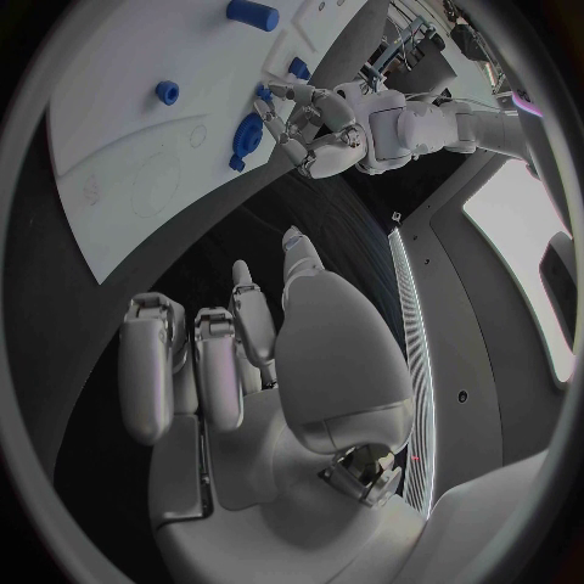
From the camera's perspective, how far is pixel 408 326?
4.905ft

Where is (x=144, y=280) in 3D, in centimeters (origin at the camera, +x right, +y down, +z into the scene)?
(-21.6, -1.3, 19.0)

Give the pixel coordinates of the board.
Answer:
(135,172)

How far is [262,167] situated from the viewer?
0.38 meters

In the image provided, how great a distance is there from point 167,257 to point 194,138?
0.541 feet

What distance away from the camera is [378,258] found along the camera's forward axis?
1.89 meters

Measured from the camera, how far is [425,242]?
182.8 cm

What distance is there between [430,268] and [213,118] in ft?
7.67

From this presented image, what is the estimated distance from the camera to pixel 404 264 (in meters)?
2.03

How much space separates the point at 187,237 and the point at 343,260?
125.3 cm

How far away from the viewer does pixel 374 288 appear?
4.906 feet

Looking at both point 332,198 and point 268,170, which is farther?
point 332,198

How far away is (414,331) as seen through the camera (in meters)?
1.39

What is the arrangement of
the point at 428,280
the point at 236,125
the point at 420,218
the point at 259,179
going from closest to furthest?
1. the point at 236,125
2. the point at 259,179
3. the point at 428,280
4. the point at 420,218

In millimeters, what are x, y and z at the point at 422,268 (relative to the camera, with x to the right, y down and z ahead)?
(1742, -239, 1688)

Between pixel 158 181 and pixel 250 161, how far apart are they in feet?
0.68

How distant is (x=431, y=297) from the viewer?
4.535ft

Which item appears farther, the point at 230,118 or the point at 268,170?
the point at 268,170
